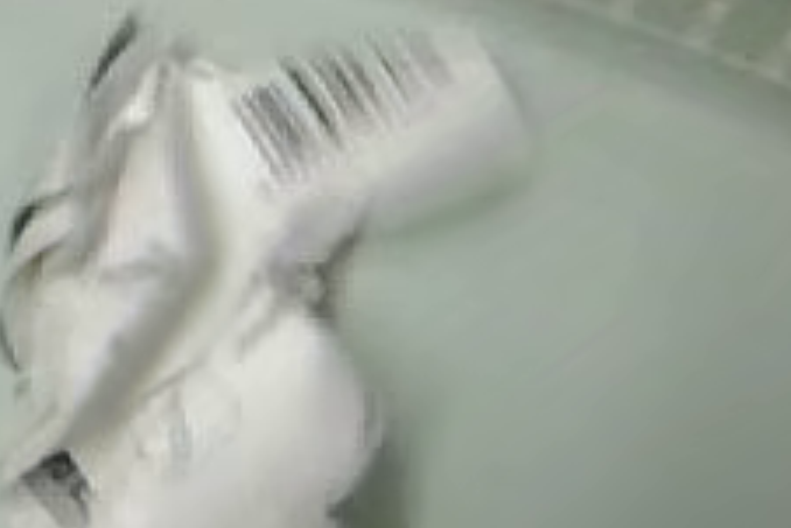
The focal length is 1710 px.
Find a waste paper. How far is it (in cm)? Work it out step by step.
Pixel: (204, 354)
Endpoints: (5, 262), (368, 401)
Size in the image = √((368 - 5)² + (401 - 262)²) = 389 px
Actual size ≈ 4.7 cm
Distance = focal length × actual size / size in the image = 1710 × 4.7 / 389 = 20.7 cm
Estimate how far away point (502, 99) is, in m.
0.218
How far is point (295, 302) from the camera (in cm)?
21.1
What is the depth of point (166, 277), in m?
0.206
